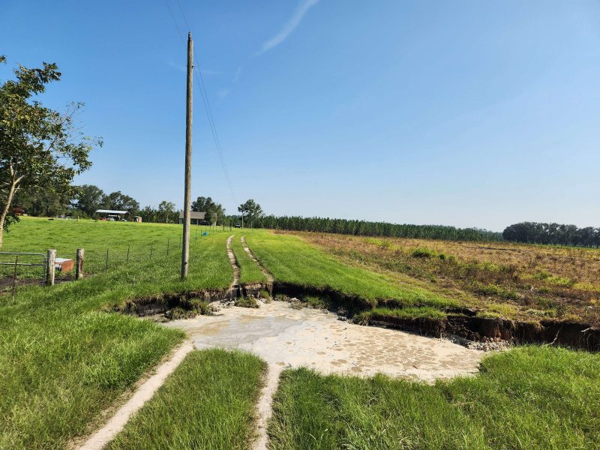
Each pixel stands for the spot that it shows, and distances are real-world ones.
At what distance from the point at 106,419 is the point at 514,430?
5.64 metres

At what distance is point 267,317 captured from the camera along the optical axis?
11.1 metres

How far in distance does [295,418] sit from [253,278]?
10290mm

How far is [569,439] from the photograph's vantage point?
390cm

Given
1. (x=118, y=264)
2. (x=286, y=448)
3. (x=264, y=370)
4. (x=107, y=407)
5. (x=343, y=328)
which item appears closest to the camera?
(x=286, y=448)

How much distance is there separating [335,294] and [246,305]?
393 cm

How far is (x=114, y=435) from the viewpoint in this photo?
3.84 metres

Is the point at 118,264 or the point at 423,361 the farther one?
the point at 118,264

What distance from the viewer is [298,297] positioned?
13938mm

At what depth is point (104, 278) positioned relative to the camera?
13.1m

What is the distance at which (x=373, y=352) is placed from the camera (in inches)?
317

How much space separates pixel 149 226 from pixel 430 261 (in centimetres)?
6271

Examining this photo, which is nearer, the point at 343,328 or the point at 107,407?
the point at 107,407

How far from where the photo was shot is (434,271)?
2331cm

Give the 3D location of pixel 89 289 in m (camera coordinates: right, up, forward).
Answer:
(-7.95, -2.42, 11.35)

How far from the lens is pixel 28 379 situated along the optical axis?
4.72 metres

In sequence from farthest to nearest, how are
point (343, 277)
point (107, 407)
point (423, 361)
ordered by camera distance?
point (343, 277), point (423, 361), point (107, 407)

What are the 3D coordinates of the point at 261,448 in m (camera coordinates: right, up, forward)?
(-0.49, -2.84, 3.83)

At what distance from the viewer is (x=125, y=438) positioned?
3.74m

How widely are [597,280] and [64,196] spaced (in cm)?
3267

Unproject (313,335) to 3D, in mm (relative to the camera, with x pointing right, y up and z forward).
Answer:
(433, -3451, 9375)

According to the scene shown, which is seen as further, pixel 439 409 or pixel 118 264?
pixel 118 264

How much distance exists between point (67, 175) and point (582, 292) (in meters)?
26.0
